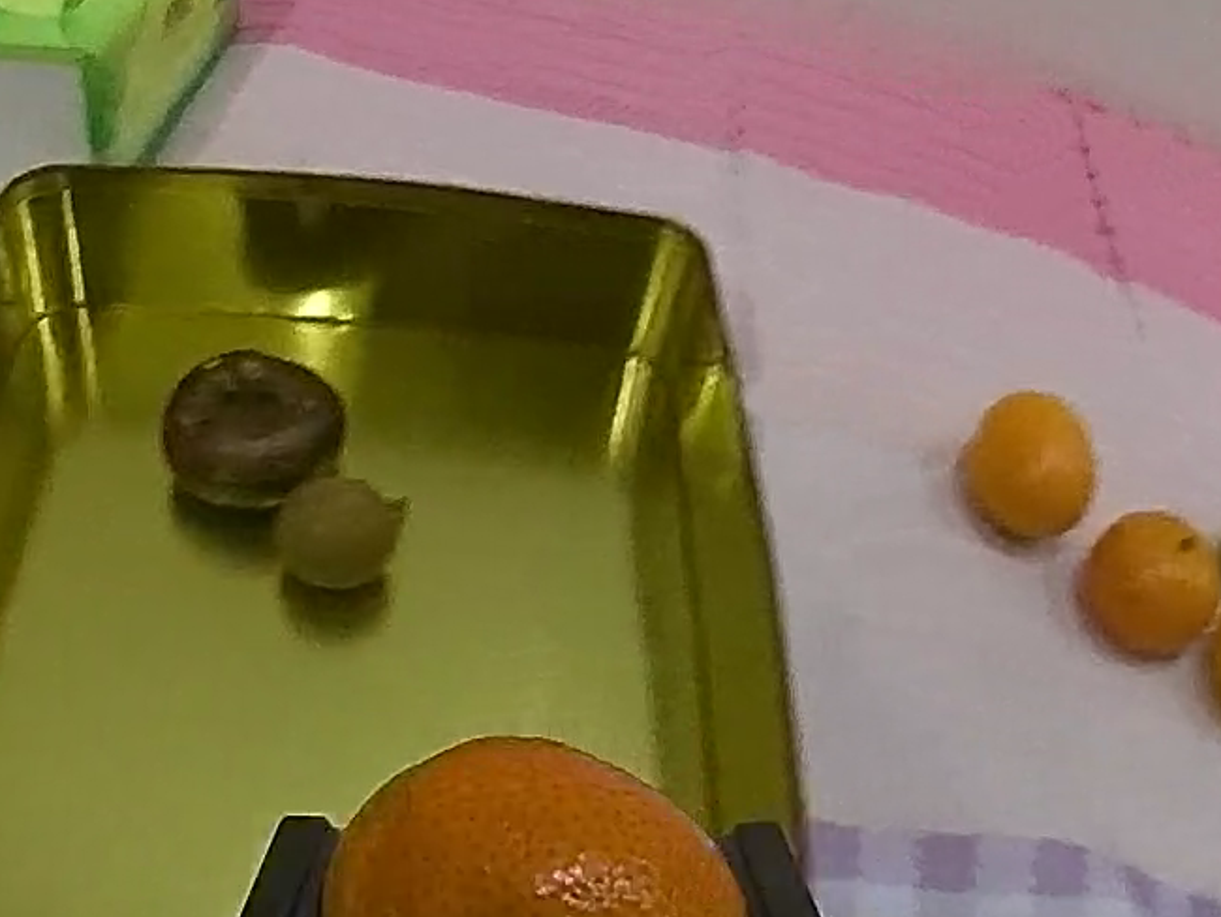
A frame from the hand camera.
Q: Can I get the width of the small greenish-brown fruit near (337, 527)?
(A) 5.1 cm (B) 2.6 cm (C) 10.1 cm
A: B
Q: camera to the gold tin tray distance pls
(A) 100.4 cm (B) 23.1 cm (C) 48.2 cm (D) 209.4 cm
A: B
